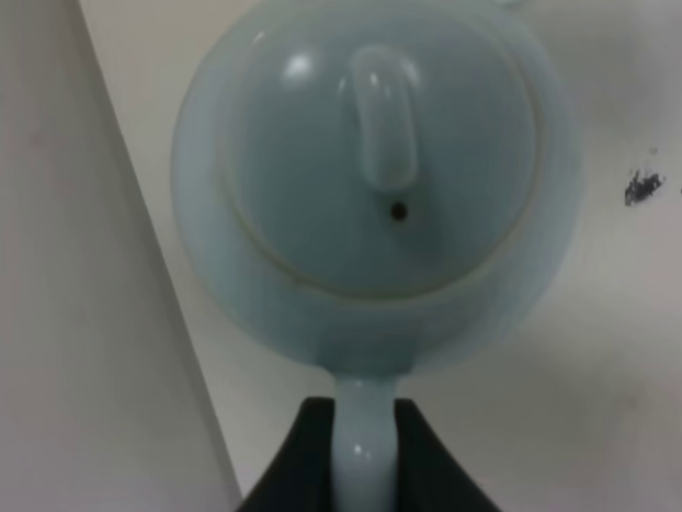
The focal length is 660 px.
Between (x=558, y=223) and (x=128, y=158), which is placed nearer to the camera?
(x=558, y=223)

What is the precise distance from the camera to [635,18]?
0.175 meters

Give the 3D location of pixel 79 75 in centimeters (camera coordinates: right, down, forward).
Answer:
(-12.1, -8.4, 31.3)

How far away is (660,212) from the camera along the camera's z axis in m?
0.181

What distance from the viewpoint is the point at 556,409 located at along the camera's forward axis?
21.1 centimetres

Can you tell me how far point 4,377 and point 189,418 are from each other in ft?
0.352

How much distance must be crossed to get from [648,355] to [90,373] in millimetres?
279

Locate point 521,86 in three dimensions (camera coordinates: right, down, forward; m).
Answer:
(0.051, -0.048, 0.192)

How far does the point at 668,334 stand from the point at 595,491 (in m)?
0.057

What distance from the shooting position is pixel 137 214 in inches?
12.15

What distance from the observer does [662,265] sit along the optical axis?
0.184 metres

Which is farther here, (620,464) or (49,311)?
(49,311)

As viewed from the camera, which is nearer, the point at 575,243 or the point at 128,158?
the point at 575,243

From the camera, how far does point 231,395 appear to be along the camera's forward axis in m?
0.299

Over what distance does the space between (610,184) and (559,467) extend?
0.301 ft

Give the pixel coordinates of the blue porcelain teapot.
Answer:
(371,181)

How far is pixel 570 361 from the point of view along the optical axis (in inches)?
8.07

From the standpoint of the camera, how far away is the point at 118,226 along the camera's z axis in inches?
12.54
